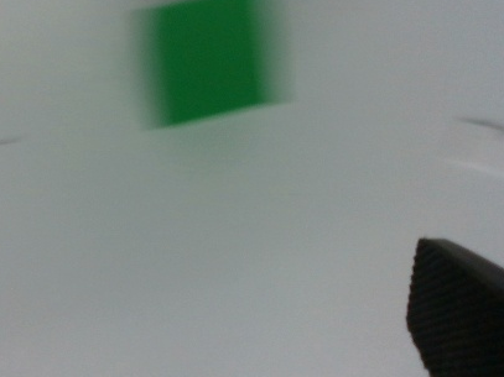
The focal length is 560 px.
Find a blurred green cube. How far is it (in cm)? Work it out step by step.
Pixel: (208, 53)
Opposite edges: (151, 64), (263, 48)
Span in pixels = √((263 - 151)² + (64 - 48)²) = 113 px
True span ≈ 4.6 cm
Depth = focal length · true span / span in pixels = 560 · 4.6 / 113 = 22.8 cm
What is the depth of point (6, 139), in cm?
27.4
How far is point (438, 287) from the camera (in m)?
0.105
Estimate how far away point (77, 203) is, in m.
0.280
